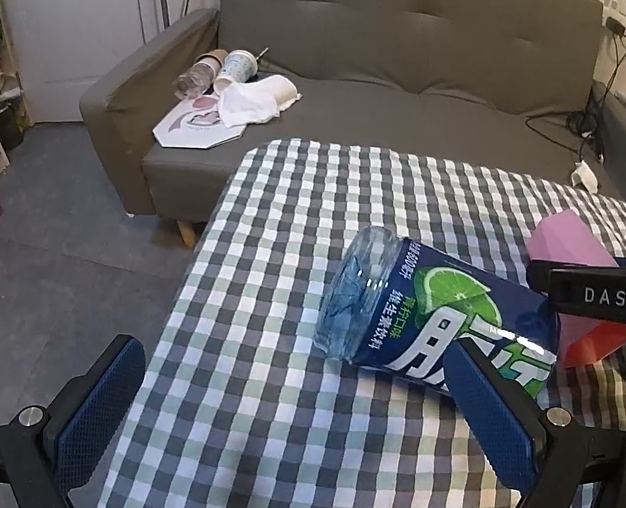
Question: Which is closer to the camera if you compare the pink cup located at (571, 248) and the point at (170, 176)?
Answer: pink cup located at (571, 248)

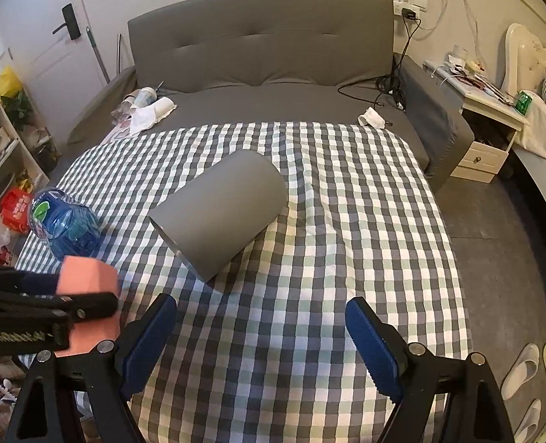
Question: Which is closer to the camera if you compare the point at (414, 191) and the smooth grey cylindrical cup located at (223, 211)?
Answer: smooth grey cylindrical cup located at (223, 211)

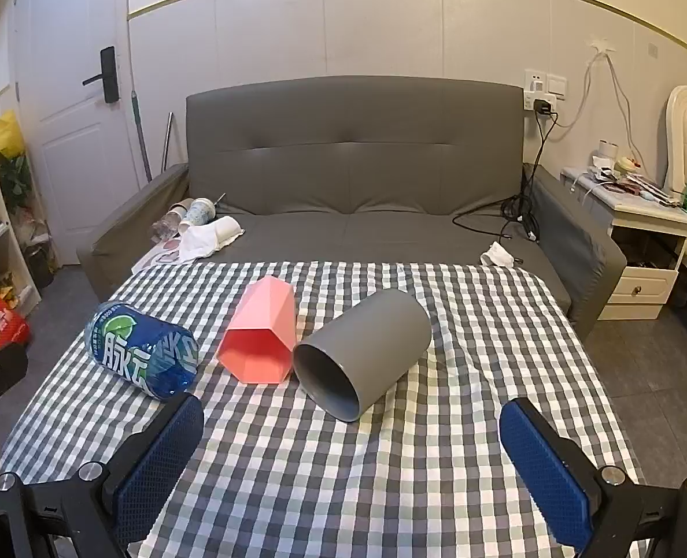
Question: Which is closer to the camera if you compare the nightstand located at (643, 247) and the pink faceted cup located at (261, 337)?
Answer: pink faceted cup

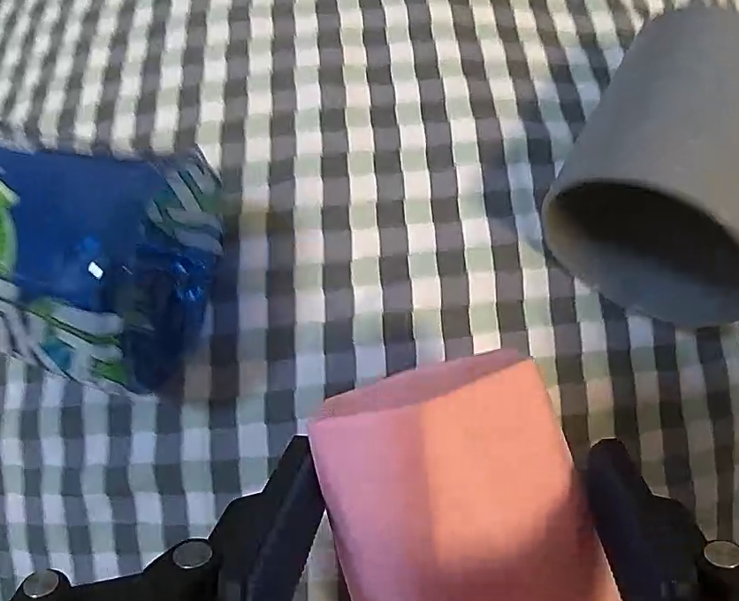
Question: Which is closer to the camera if you compare the point at (65, 297) and the faceted pink plastic cup located at (476, 573)?
Answer: faceted pink plastic cup located at (476, 573)

